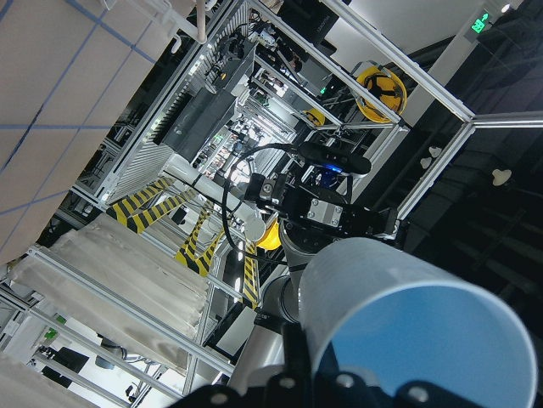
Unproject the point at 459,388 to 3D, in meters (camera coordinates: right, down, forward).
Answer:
(0.071, 0.070, 0.150)

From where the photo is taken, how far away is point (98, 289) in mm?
1409

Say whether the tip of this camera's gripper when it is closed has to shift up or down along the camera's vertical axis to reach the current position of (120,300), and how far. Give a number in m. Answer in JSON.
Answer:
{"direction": "down", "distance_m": 0.281}

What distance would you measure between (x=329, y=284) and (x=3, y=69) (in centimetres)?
64.0

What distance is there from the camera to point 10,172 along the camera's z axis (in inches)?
31.89

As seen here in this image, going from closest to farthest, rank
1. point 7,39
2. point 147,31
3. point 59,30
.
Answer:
1. point 7,39
2. point 59,30
3. point 147,31

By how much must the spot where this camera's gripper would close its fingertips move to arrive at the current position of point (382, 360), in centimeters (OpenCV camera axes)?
(3.8, 1.5, 2.3)

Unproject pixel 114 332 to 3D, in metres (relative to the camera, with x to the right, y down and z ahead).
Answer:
(-0.898, 0.718, 2.223)

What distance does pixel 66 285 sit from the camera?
2.143 metres

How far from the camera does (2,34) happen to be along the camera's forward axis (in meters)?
0.525

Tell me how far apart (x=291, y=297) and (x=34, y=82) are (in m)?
0.562

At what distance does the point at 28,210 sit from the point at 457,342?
115.1cm

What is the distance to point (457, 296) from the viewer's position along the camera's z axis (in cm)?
15.5

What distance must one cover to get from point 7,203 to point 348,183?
0.834 meters

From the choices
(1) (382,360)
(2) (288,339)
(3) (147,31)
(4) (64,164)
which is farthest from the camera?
(4) (64,164)

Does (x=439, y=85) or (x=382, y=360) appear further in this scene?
(x=439, y=85)

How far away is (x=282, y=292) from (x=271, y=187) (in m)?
0.296

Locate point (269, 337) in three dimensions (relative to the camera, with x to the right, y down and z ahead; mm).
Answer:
(-7, 197, 592)

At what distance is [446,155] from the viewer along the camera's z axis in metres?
1.318

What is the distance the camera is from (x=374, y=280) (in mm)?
129

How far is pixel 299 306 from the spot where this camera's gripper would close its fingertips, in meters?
0.023

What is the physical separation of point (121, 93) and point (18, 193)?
384 millimetres

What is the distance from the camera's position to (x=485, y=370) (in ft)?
0.467

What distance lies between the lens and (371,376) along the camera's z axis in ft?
0.571

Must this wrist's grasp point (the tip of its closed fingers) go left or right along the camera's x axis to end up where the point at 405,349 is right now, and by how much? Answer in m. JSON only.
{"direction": "right", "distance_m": 0.048}

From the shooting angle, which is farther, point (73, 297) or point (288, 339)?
point (73, 297)
